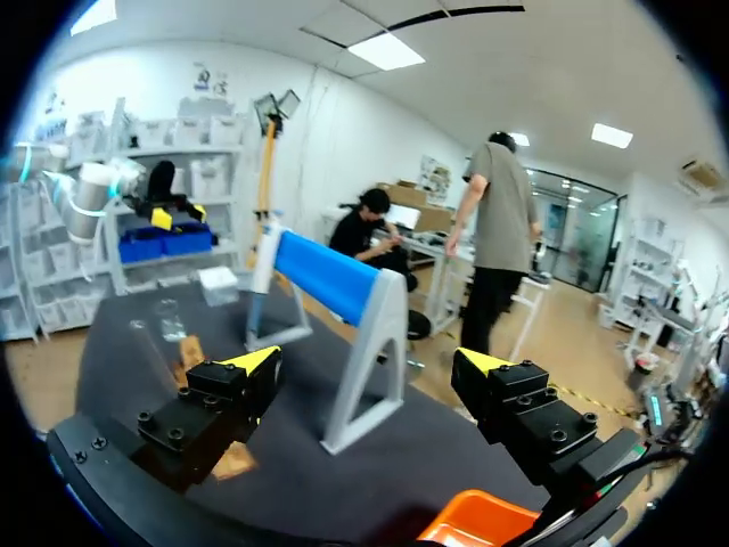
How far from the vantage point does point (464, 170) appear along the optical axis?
5340mm

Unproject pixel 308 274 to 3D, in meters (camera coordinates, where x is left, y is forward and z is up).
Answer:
(0.085, 0.329, -0.010)

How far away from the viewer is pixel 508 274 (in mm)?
1137

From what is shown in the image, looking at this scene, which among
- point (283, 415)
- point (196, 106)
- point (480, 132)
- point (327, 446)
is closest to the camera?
point (327, 446)

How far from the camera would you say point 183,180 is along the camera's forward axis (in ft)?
5.065

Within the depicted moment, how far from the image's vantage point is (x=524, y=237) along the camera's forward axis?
1107 millimetres

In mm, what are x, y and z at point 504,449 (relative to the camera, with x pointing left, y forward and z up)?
(-229, 270, -310)

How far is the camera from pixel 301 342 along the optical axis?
52.4 cm

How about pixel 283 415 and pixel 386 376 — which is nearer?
pixel 283 415

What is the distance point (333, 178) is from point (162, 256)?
220.4 cm

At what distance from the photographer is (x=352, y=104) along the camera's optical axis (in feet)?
8.809

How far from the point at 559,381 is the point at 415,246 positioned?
67.11 inches

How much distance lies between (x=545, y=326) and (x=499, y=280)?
1.834 m

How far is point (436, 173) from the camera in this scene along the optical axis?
4.473 meters

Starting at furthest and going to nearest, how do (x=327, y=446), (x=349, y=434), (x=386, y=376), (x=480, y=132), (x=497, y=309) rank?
(x=480, y=132) > (x=497, y=309) > (x=386, y=376) > (x=349, y=434) > (x=327, y=446)

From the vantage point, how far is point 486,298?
1.166m

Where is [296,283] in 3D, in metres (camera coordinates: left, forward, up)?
(0.108, 0.348, -0.024)

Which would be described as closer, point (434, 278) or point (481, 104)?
point (434, 278)

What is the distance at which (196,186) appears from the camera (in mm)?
1411

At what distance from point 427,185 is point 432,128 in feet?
3.816

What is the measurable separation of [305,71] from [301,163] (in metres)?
1.198

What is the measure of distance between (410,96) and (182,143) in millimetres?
3080
